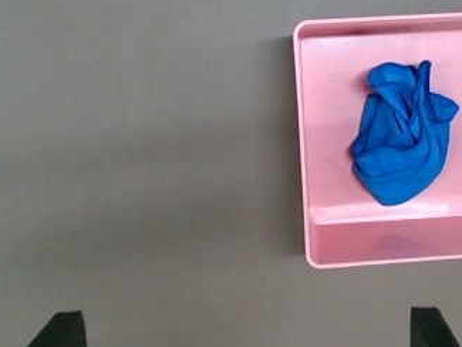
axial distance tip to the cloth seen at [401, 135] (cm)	42
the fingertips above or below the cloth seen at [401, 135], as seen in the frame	below
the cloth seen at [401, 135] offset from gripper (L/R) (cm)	14 right
